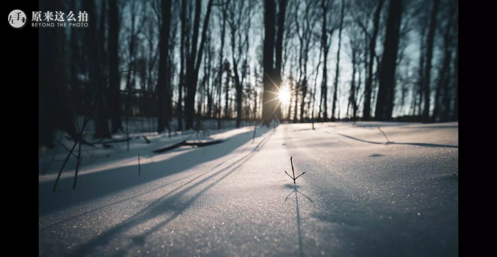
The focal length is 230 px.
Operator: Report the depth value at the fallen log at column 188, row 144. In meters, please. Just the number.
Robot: 4.81
